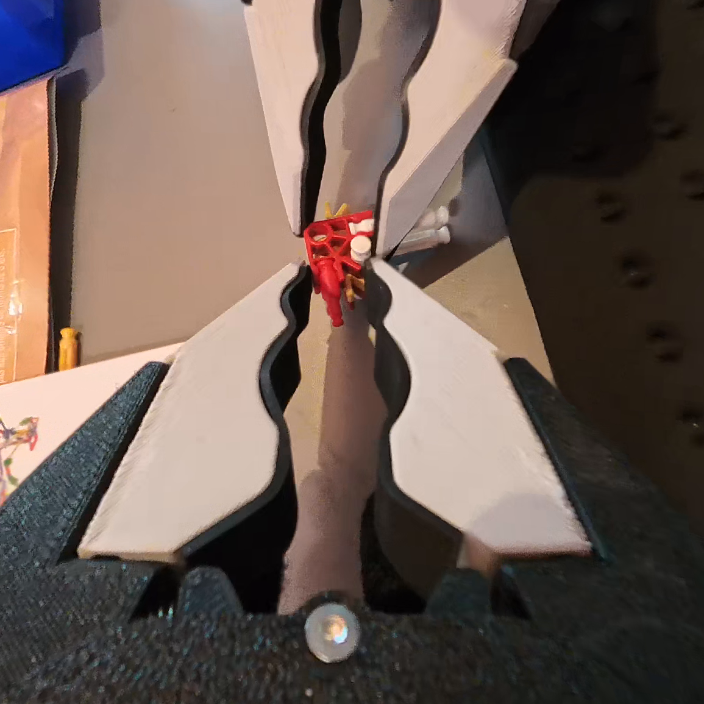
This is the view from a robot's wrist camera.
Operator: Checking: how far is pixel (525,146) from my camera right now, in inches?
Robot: 6.2 in from the camera.
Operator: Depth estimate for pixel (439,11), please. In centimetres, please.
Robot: Roughly 11.2 cm from the viewpoint.
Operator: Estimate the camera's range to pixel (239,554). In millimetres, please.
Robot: Depth: 70 mm.
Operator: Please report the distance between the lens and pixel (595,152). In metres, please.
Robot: I'd say 0.149 m.
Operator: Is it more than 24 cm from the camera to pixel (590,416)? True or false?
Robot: False.
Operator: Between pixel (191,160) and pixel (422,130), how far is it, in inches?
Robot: About 5.0 in.
